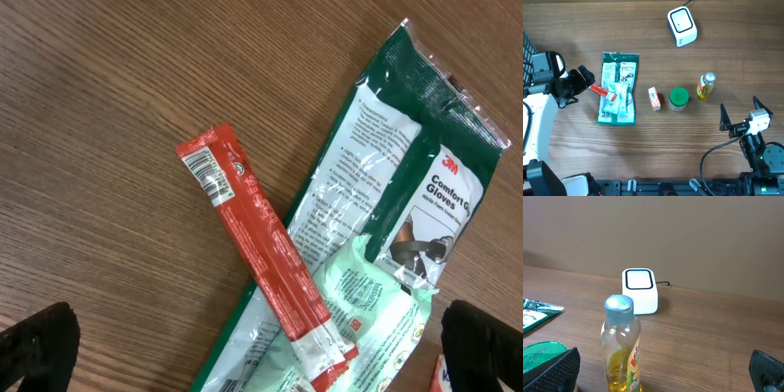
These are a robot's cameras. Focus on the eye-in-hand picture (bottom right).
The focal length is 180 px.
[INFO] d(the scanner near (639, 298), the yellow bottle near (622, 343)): 250 mm
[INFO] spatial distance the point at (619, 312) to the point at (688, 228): 446 mm
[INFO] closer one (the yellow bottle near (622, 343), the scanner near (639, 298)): the yellow bottle
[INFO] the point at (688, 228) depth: 546 mm
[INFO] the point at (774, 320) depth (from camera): 463 mm
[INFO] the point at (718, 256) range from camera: 555 mm
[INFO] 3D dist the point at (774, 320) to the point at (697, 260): 287 mm
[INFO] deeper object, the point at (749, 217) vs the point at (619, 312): the point at (749, 217)
